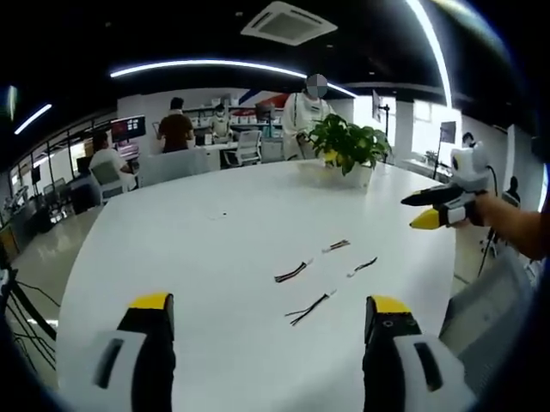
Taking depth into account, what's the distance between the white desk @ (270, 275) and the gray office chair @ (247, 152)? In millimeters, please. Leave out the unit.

2820

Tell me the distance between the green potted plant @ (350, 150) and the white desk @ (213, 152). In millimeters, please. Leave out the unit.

2517

